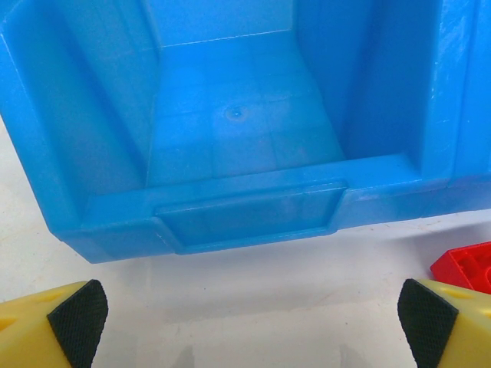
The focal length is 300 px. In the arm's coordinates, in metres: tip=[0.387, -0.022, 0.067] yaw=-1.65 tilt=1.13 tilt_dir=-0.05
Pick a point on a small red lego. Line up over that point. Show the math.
Small red lego: at (464, 267)
Where the gripper would land: (258, 335)
Offset right in the picture: about 0.088 m
Offset up in the picture: about 0.020 m
Picture right, in the arm's axes = (cos(yaw), sin(yaw)) = (cos(-1.65), sin(-1.65)) = (-0.079, -0.997)
Picture up, in the arm's axes = (-sin(yaw), cos(yaw)) = (0.997, -0.079)
Move = offset right * picture right + offset up * picture up = 0.088 * (-0.079, -0.997) + 0.020 * (0.997, -0.079) = (0.013, -0.089) m
Goal = tip + move = (0.387, -0.022) + (0.013, -0.089) = (0.400, -0.111) m
Length of the move = sqrt(0.013^2 + (-0.089)^2) = 0.090 m
Already lined up (within 0.02 m)? 0.090 >= 0.02, so no
